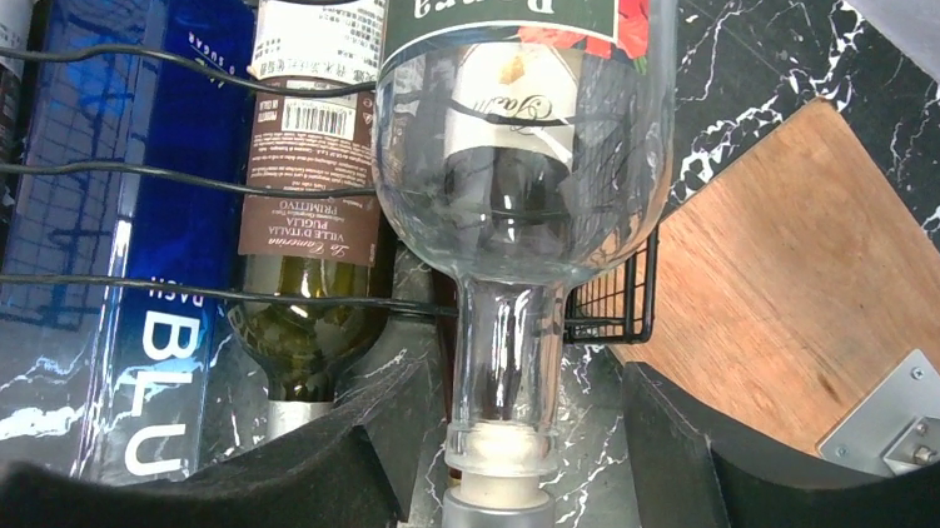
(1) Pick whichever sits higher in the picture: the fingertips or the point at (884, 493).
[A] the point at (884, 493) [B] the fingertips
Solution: B
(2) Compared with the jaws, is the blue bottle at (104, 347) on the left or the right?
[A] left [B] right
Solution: A
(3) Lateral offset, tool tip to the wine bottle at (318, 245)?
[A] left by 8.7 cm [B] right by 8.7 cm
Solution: A
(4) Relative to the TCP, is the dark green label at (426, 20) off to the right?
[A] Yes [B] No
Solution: B
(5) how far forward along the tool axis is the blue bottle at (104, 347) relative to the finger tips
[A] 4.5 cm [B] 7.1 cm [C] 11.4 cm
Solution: A
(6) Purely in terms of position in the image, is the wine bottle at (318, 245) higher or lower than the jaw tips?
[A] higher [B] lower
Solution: A
